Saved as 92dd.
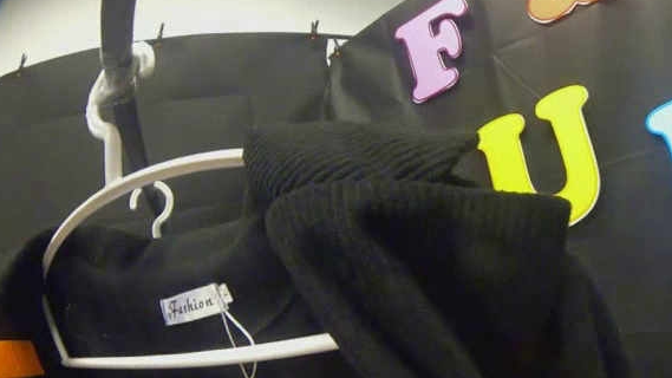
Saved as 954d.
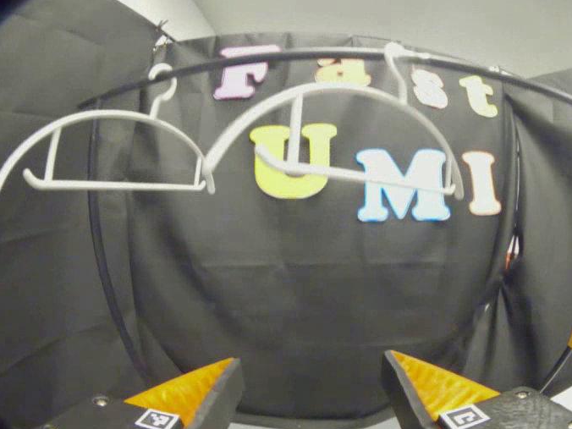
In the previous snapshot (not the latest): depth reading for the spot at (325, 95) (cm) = 128
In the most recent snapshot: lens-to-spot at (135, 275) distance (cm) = 92
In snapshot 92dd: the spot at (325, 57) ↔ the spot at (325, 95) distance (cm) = 18
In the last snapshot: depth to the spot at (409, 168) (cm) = 90
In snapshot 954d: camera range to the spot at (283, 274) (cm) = 91
